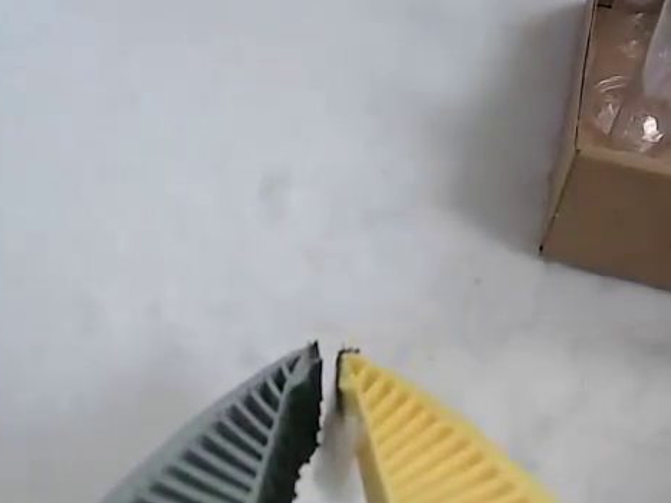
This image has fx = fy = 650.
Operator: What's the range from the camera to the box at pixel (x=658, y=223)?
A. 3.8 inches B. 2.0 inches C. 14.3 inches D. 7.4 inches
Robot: D
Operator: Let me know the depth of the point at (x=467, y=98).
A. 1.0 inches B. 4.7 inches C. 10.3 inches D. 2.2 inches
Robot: C
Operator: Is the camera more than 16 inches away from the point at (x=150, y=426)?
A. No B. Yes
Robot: A
